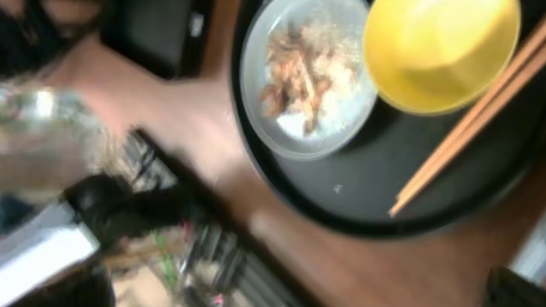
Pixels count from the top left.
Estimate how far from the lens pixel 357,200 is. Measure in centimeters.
39.2
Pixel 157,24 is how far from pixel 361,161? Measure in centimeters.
42.9
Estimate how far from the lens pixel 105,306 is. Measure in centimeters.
9.6
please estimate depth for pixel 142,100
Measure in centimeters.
68.7
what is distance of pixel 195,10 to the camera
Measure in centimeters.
51.9
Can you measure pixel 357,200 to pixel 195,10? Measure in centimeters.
33.0
